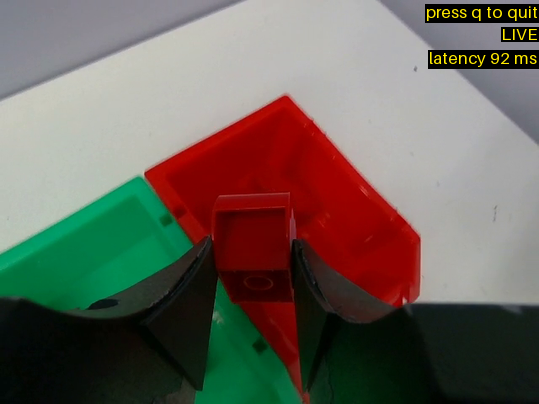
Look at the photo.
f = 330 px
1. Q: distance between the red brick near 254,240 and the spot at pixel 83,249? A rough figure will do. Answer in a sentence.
The segment joining the red brick near 254,240 and the spot at pixel 83,249 has a length of 134 mm.
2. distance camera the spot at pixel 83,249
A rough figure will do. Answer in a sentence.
The camera is separated from the spot at pixel 83,249 by 207 mm.
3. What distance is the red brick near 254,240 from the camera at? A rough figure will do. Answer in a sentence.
The range from the camera to the red brick near 254,240 is 134 mm.
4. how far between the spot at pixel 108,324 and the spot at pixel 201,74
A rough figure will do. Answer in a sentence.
The actual distance between the spot at pixel 108,324 and the spot at pixel 201,74 is close to 331 mm.
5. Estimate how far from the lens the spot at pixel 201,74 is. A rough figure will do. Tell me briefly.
The depth of the spot at pixel 201,74 is 338 mm.
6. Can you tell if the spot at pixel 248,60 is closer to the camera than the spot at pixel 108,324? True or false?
False
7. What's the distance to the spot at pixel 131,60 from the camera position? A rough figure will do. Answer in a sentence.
From where the picture was taken, the spot at pixel 131,60 is about 329 mm away.
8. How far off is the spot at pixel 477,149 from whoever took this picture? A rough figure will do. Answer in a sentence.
Looking through the camera, the spot at pixel 477,149 is about 358 mm away.
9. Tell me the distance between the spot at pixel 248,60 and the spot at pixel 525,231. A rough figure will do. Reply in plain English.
Straight-line distance, the spot at pixel 248,60 to the spot at pixel 525,231: 334 mm.
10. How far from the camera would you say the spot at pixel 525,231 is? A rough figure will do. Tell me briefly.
The spot at pixel 525,231 sits 328 mm from the camera.
